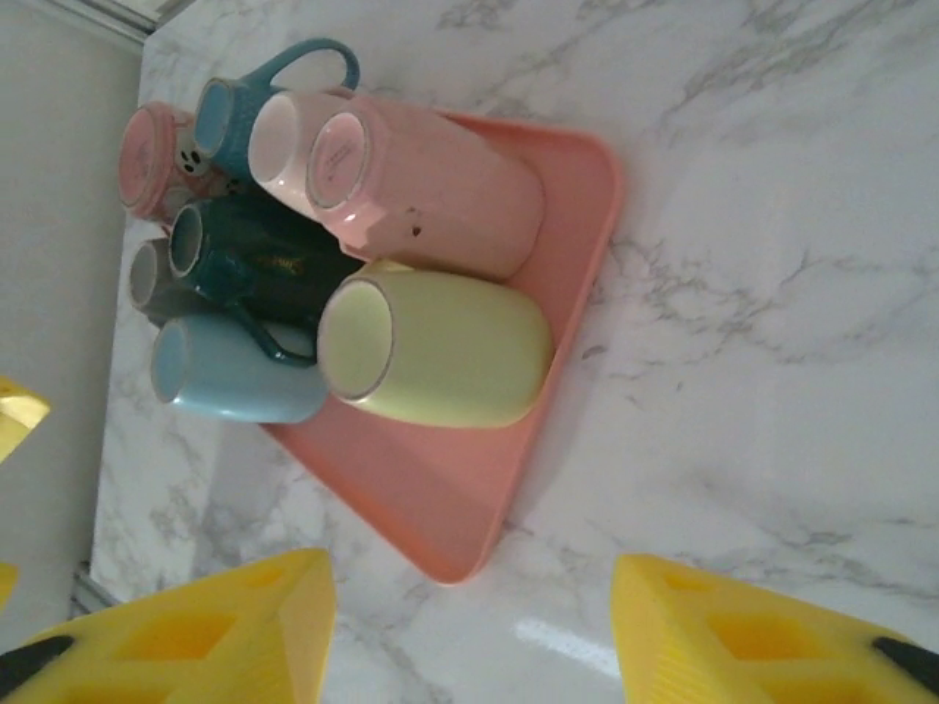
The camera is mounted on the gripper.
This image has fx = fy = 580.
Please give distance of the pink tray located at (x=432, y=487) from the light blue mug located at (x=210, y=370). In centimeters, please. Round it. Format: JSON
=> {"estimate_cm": 16}
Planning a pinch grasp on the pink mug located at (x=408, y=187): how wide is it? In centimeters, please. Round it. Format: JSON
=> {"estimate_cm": 7}
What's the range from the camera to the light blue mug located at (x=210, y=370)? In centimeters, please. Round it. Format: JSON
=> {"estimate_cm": 38}
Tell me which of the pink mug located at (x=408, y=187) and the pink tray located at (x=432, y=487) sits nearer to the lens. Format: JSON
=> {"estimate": "pink mug"}
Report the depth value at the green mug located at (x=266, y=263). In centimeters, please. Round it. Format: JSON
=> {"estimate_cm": 37}
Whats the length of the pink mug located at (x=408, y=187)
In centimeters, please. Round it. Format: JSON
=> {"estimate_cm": 13}
